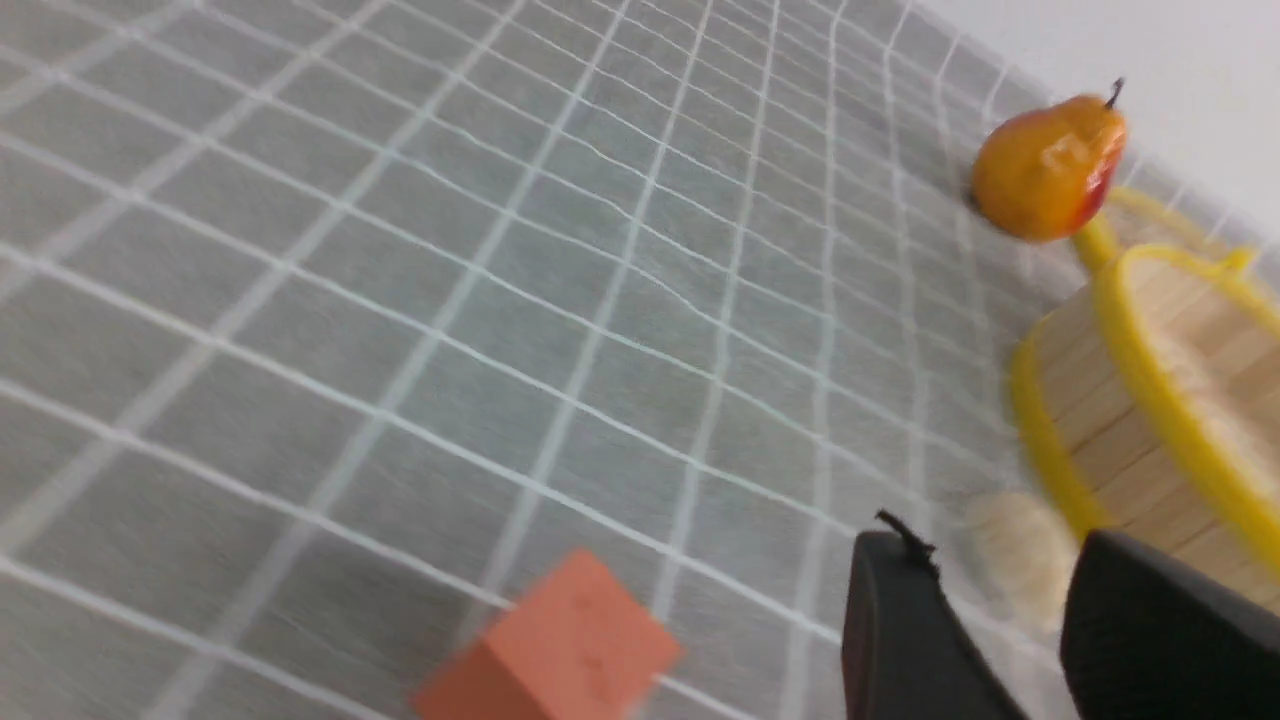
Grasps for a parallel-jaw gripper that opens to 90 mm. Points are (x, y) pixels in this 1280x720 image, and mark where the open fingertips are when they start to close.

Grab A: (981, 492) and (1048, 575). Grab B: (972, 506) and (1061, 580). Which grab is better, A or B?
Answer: B

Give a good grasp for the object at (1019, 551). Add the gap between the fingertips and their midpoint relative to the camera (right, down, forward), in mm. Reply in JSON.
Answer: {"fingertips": [[972, 509], [1054, 556]], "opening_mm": 39, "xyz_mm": [142, 62, 349]}

